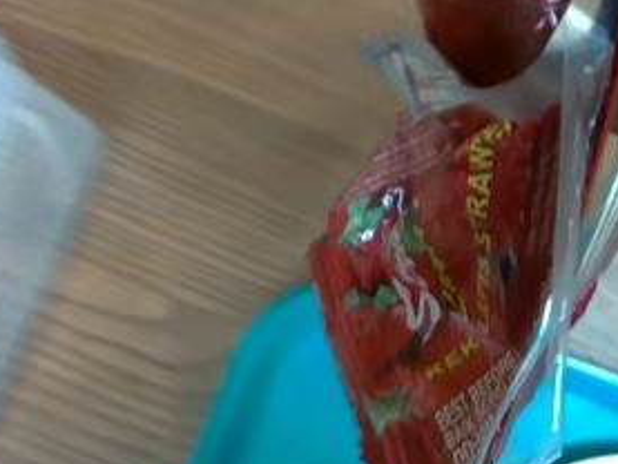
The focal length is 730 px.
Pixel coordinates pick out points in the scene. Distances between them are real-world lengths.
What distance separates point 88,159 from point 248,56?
0.077 meters

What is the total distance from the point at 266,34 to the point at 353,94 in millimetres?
43

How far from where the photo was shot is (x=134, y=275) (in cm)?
31.7

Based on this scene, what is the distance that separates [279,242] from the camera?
309 millimetres

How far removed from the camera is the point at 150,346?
0.314 metres

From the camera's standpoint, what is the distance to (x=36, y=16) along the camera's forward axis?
1.090 ft

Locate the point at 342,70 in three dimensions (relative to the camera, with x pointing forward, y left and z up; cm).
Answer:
(31.0, -1.5, 6.7)

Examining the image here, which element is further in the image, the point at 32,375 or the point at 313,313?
the point at 32,375

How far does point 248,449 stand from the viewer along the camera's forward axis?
30.1 centimetres

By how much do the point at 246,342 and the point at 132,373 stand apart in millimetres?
49

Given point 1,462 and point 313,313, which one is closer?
point 313,313

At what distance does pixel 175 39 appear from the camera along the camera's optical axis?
32.2cm

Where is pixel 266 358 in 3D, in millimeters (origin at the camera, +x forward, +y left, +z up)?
(300, 16, -51)

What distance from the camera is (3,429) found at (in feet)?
1.051

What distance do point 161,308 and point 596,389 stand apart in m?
0.182

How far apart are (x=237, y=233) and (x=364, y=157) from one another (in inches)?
2.39

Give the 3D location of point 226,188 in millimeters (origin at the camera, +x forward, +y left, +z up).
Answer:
(314, 32, 17)

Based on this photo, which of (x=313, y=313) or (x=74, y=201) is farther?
(x=74, y=201)

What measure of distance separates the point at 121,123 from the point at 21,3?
6.4 centimetres

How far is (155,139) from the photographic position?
320 mm

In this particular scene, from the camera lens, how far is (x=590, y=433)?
27.8 cm
